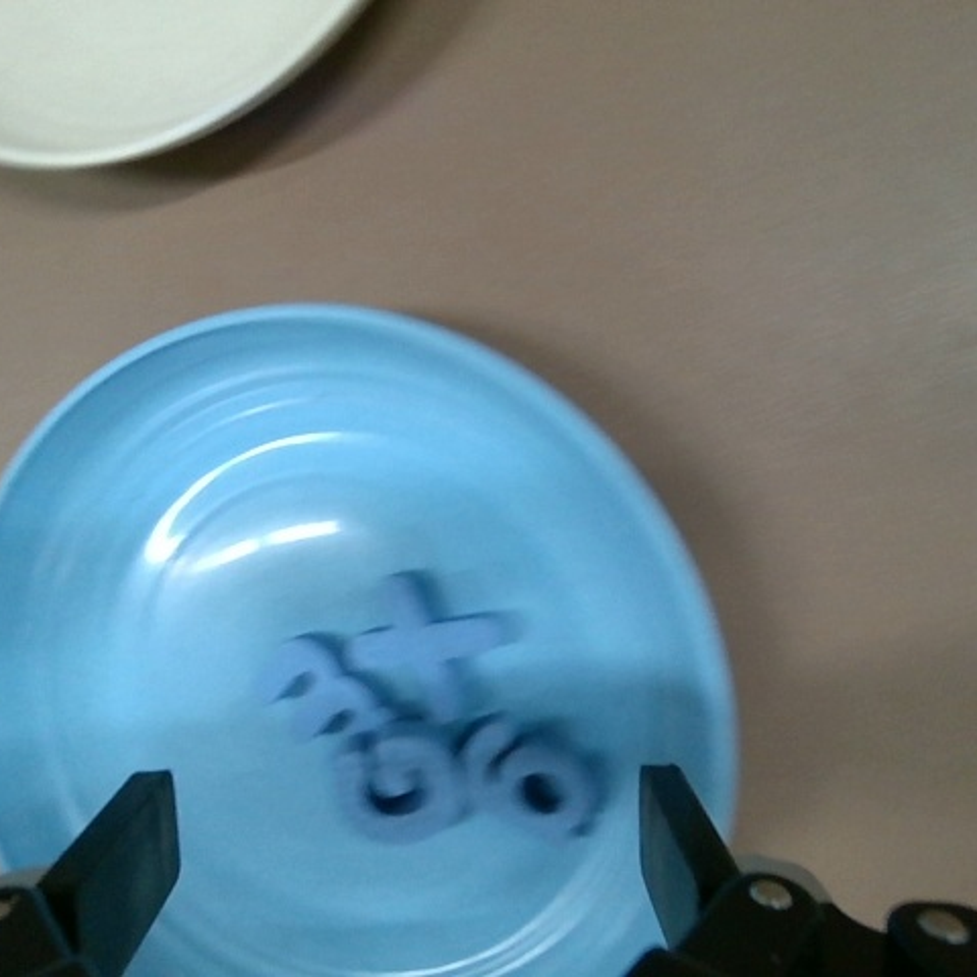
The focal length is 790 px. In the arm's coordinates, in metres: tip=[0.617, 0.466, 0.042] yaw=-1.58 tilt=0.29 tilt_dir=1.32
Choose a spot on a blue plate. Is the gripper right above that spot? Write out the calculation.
Blue plate: pixel (92, 550)
Spot straight below the gripper: (458, 722)
Error right in the image ≈ -0.098 m
Error up in the image ≈ 0.043 m
Image right, in the arm's axes = (cos(yaw), sin(yaw)) = (cos(-1.58), sin(-1.58)) = (-0.009, -1.000)
Image up, in the arm's axes = (-sin(yaw), cos(yaw)) = (1.000, -0.009)
Move = error right × image right + error up × image up = -0.098 × (-0.009, -1.000) + 0.043 × (1.000, -0.009) = (0.044, 0.098) m
Goal = tip + move = (0.617, 0.466) + (0.044, 0.098) = (0.661, 0.564) m
Distance to move = √(0.044² + 0.098²) = 0.107 m
Lined up (within 0.02 m)? 0.107 ≥ 0.02, so no
